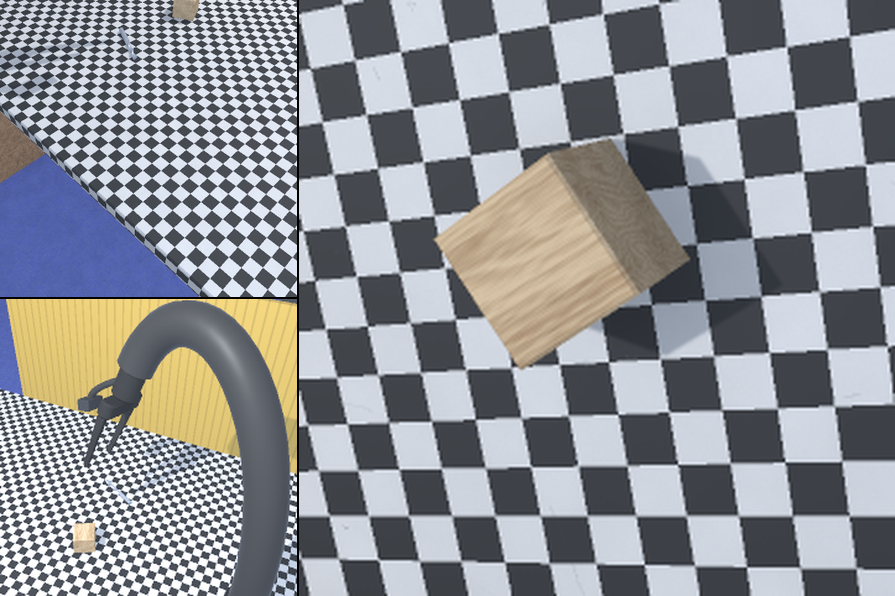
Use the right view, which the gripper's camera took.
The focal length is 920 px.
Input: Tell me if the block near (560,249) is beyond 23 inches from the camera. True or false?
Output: False
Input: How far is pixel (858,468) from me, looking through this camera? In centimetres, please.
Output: 29.0 centimetres
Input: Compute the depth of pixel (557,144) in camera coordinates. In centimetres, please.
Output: 30.4 centimetres
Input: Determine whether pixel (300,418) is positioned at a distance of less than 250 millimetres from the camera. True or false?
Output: False
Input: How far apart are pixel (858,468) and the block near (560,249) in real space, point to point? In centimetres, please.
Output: 11.9 centimetres
